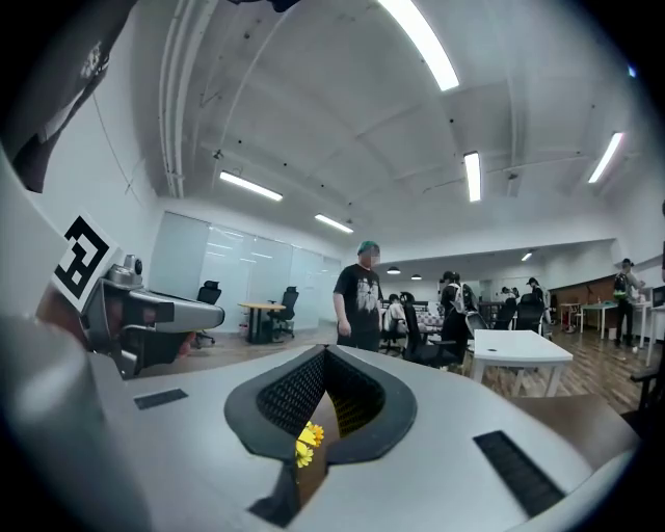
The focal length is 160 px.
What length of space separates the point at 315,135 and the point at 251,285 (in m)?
3.608

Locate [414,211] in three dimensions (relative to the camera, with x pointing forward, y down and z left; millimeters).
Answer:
(4220, -1608, -2448)

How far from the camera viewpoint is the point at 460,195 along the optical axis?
10.632 feet

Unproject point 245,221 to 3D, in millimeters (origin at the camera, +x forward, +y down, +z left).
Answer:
(3662, -1121, 2204)

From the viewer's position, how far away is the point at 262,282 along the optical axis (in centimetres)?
388.0

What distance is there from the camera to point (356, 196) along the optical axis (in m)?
4.238

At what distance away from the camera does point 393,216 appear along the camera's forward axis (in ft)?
15.650

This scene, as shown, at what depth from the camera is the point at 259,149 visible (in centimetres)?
272.0

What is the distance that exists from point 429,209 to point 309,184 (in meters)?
3.399

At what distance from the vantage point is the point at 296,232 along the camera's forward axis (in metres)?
4.721

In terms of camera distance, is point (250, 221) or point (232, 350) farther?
point (250, 221)

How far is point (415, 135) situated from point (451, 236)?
105.94 inches

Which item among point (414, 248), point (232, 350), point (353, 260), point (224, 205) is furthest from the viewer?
point (353, 260)

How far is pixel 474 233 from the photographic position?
311.4cm

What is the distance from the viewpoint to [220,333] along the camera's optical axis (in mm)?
2978

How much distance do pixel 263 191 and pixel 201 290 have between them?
232.6cm

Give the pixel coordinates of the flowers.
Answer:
[307, 442]

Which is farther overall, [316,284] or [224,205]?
[316,284]
